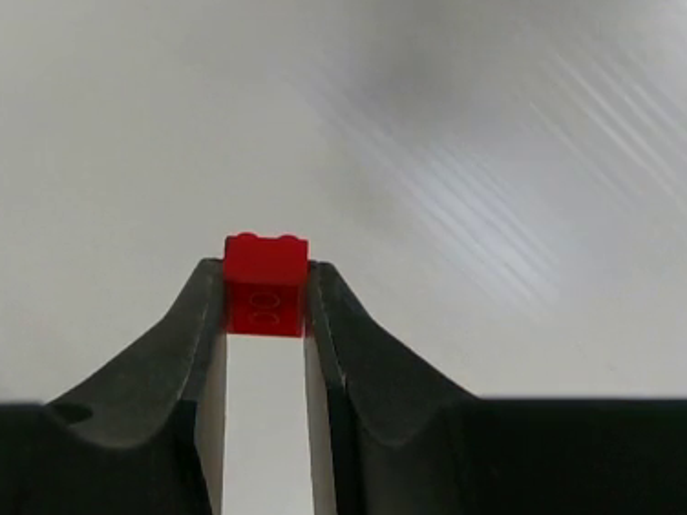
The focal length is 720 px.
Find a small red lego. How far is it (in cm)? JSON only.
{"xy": [264, 267], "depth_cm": 13.6}
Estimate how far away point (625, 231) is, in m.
0.202
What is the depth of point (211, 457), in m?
0.093
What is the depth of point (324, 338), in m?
0.101
